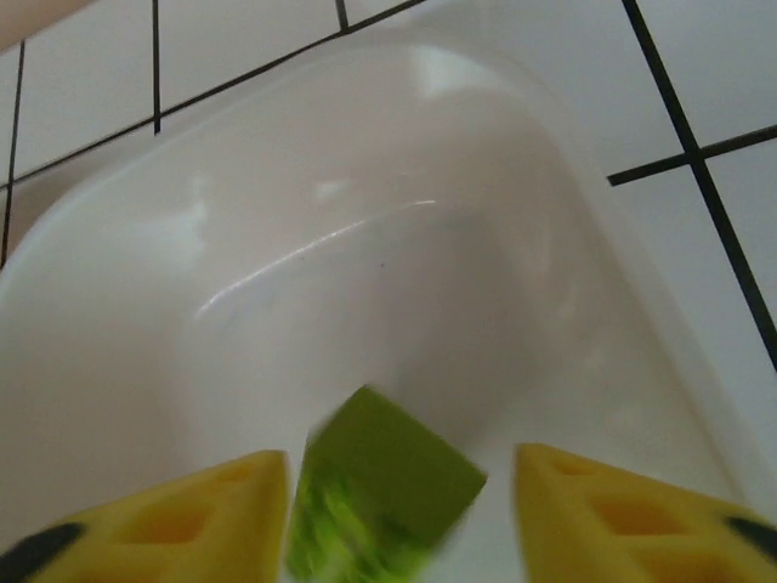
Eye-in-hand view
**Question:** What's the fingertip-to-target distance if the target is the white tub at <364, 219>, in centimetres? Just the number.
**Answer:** 9.6

